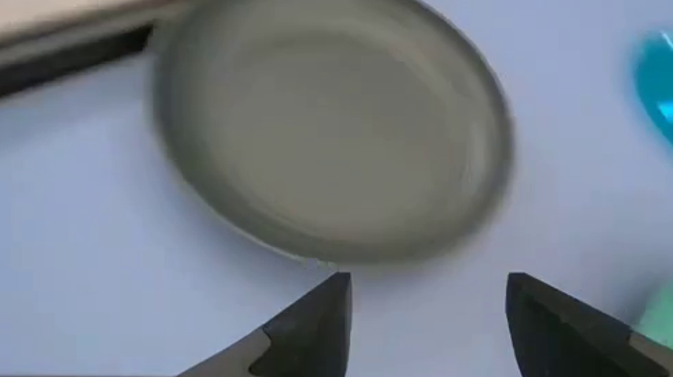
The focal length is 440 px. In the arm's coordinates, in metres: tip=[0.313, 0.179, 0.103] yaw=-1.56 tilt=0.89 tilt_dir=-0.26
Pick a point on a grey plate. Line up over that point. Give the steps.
Grey plate: pixel (335, 135)
Where the gripper would land: (332, 367)
Offset right in the image: about -0.008 m
Offset up in the image: about 0.128 m
Image right, in the arm's axes = (cos(yaw), sin(yaw)) = (cos(-1.56), sin(-1.56)) = (0.011, -1.000)
Image up, in the arm's axes = (-sin(yaw), cos(yaw)) = (1.000, 0.011)
Move = offset right * image right + offset up * image up = -0.008 * (0.011, -1.000) + 0.128 * (1.000, 0.011) = (0.128, 0.009) m
Target = tip + move = (0.313, 0.179) + (0.128, 0.009) = (0.441, 0.188) m
Distance to move = sqrt(0.128^2 + 0.009^2) = 0.128 m
Lined up to begin with (within 0.02 m)? 0.128 >= 0.02, so no
